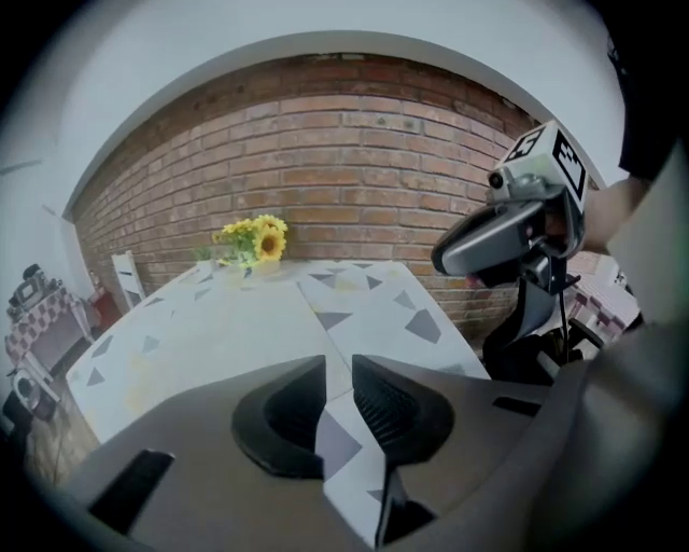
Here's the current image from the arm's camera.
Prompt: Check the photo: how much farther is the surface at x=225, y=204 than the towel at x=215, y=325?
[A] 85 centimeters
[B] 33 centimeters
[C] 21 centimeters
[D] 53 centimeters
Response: [C] 21 centimeters

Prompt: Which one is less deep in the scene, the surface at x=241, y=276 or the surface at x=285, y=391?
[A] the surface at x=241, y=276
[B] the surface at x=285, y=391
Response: [B] the surface at x=285, y=391

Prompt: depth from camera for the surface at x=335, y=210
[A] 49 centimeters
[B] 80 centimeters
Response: [A] 49 centimeters

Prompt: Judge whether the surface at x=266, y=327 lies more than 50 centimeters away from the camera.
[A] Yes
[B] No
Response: [B] No

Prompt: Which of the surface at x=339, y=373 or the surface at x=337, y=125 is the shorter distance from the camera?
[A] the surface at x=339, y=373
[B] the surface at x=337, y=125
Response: [A] the surface at x=339, y=373

